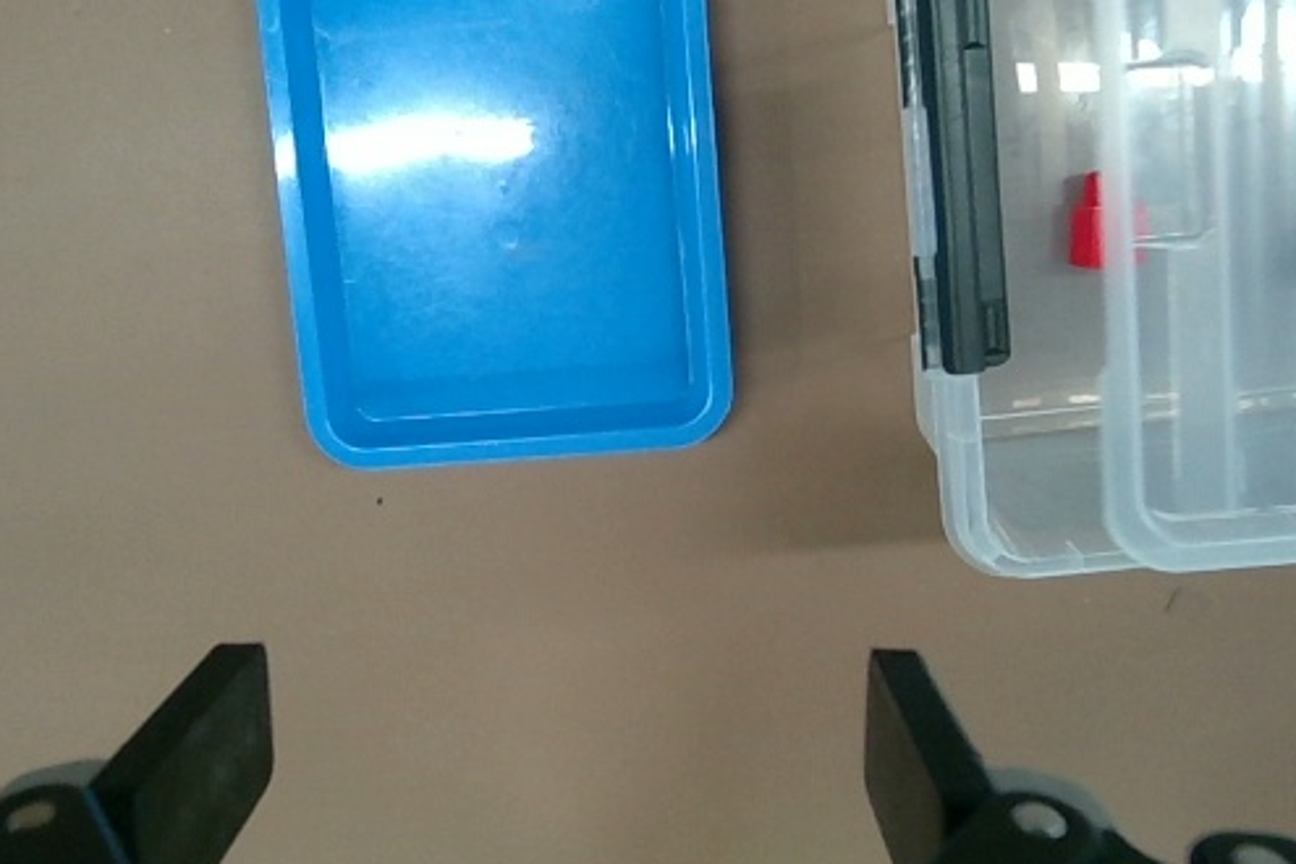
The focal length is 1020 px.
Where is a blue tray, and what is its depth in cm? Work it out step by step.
Location: (493, 66)
Edge pixels: (282, 197), (715, 161)
Span in pixels = sqrt((715 - 282)**2 + (197 - 161)**2) = 434 px
Actual span ~ 26.3 cm
Distance = focal length * actual span / span in pixels = 1020 * 26.3 / 434 = 61.8 cm
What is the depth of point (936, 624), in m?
0.662
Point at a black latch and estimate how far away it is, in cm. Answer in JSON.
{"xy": [964, 302], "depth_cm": 46.3}
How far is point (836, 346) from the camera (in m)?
0.642
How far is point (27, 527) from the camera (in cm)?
66.9
